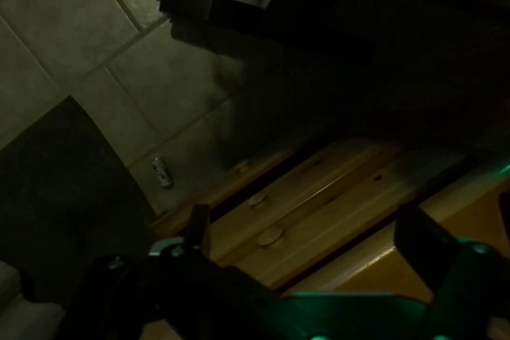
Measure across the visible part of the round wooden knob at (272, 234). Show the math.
Actual size ≈ 4.2 cm
Opposite edges: (259, 244), (281, 228)
Apparent size = √((281 − 259)² + (244 − 228)²) = 27 px
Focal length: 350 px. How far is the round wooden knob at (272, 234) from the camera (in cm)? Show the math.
Depth = focal length × actual size / apparent size = 350 × 4.2 / 27 = 54.4 cm
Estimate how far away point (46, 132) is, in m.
1.107
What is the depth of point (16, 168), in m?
1.121
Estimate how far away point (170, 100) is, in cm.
112.1
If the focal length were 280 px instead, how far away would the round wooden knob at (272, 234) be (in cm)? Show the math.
Depth = focal length × actual size / apparent size = 280 × 4.2 / 27 = 43.6 cm
